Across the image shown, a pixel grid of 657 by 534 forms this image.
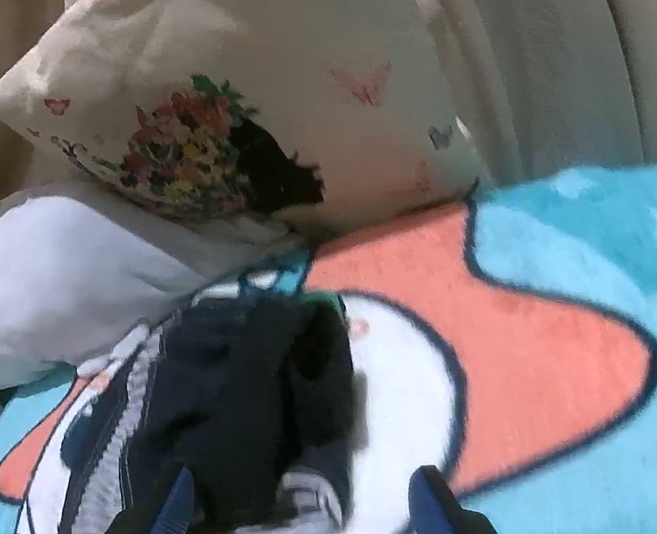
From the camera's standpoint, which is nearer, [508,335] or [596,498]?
[596,498]

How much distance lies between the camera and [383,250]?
317 millimetres

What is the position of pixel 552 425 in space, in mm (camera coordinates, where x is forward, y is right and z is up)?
(153, 99, -63)

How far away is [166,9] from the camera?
0.224m

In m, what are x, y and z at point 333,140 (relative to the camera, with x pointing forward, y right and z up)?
(0.293, 0.004, 0.092)

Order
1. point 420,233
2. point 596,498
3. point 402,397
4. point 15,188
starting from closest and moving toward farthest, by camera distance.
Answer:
point 596,498, point 402,397, point 420,233, point 15,188

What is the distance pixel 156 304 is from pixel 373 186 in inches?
8.69

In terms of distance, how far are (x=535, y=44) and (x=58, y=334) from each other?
50.8cm

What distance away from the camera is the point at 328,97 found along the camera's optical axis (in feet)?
0.883

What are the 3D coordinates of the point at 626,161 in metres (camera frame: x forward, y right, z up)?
(0.324, 0.286, 0.120)

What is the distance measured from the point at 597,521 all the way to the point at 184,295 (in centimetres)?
36.5

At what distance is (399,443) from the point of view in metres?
0.177

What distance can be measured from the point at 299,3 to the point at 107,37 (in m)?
0.134

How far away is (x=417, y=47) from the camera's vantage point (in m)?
0.261

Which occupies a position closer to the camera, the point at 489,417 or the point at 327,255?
the point at 489,417

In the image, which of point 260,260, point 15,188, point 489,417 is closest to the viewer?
point 489,417

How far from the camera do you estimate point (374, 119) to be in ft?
0.934

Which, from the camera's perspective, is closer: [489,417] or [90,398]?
[489,417]

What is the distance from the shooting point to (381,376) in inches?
8.50

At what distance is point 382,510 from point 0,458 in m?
0.402

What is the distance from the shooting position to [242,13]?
0.737 ft

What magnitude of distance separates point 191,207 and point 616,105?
0.396 m

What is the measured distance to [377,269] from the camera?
0.298 m
